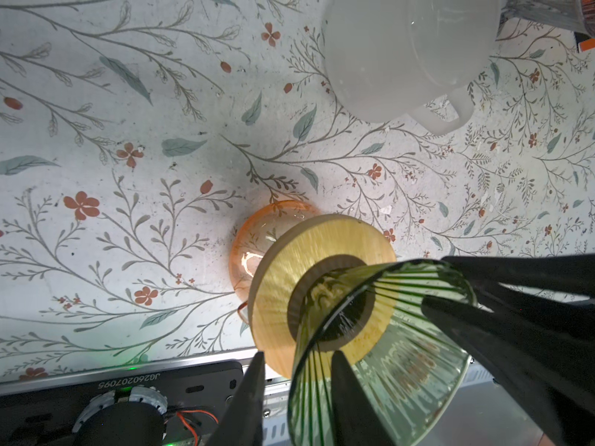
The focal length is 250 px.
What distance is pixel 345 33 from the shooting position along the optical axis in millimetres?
176

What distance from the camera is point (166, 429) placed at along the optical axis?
0.22 meters

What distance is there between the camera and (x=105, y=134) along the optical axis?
0.17 metres

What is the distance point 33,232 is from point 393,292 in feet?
0.77

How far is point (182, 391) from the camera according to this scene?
9.05 inches

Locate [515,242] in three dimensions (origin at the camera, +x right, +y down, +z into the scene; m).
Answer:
(0.334, 0.027, 0.383)

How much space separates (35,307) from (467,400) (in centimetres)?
61.6

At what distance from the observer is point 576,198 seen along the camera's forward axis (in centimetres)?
41.7

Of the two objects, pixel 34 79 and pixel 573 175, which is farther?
pixel 573 175

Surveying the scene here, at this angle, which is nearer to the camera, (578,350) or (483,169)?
(578,350)

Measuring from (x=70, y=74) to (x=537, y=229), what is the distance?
1.915ft

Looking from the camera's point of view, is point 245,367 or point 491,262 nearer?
point 491,262

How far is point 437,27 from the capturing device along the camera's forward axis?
0.15 metres

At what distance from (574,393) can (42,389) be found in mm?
313

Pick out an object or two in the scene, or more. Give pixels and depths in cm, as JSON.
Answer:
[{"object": "wooden collar", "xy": [276, 278], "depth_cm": 13.3}, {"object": "orange carafe", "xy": [253, 240], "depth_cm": 21.5}]

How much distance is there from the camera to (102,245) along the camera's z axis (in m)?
0.18

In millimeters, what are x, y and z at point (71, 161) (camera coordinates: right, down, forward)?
(-150, -38, 167)

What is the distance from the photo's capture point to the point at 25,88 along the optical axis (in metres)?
0.15
